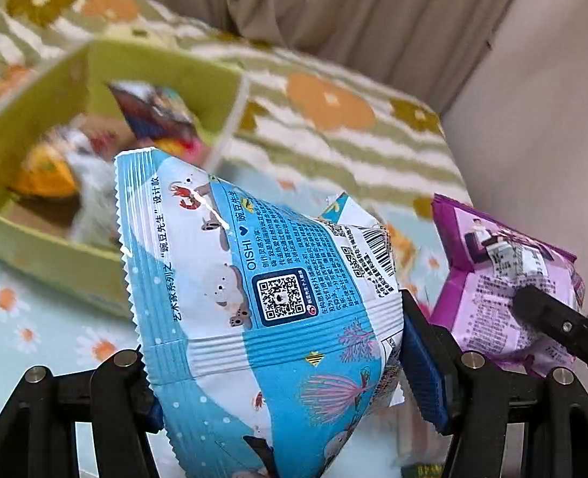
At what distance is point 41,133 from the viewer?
31.6cm

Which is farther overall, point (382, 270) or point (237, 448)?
point (382, 270)

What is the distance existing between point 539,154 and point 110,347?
111.2cm

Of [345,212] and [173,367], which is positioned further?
[345,212]

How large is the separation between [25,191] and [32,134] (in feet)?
0.256

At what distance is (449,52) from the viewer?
1.169 metres

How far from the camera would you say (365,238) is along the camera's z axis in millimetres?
103

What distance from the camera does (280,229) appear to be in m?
0.090

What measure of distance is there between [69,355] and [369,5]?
142.8cm

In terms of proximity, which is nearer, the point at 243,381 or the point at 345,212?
the point at 243,381

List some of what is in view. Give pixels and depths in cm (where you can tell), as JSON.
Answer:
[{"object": "blue bag", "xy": [258, 311], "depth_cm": 8.0}, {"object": "green box", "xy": [96, 94], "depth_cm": 39.6}, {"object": "table", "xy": [4, 311]}]

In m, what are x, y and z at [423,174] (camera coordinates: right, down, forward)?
(0.377, -0.184, 0.910)

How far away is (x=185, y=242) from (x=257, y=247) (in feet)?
0.061

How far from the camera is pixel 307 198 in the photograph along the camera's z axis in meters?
0.482

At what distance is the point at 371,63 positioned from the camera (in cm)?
130.7

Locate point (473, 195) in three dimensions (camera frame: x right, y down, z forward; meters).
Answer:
(0.651, -0.147, 1.082)

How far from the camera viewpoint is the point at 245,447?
72mm

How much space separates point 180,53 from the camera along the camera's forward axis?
0.381 metres
